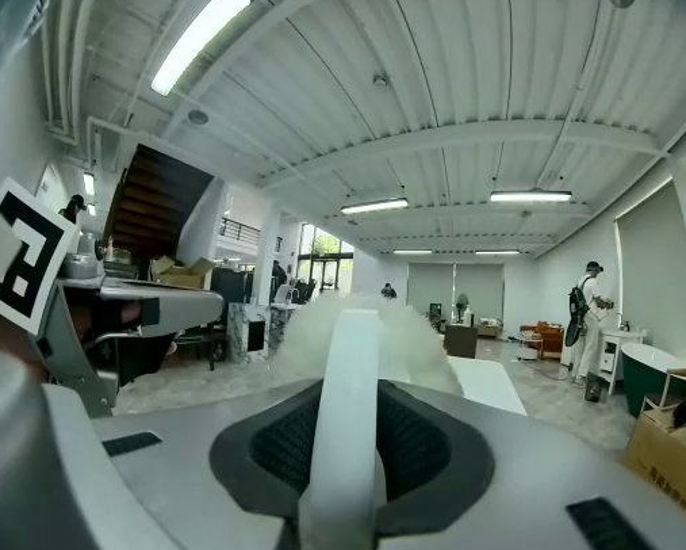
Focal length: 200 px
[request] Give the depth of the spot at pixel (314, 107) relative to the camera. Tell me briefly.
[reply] Roughly 1.79 meters from the viewpoint.
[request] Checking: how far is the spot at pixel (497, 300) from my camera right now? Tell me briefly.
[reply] Estimated at 4.88 meters.
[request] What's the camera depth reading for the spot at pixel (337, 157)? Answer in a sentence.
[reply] The depth is 2.44 meters.
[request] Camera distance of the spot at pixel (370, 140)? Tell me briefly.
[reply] Looks like 2.20 meters.
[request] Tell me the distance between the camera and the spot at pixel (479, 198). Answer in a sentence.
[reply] The depth is 2.97 meters.
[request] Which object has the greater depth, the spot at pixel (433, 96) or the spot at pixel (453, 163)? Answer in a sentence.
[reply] That's the spot at pixel (453, 163).
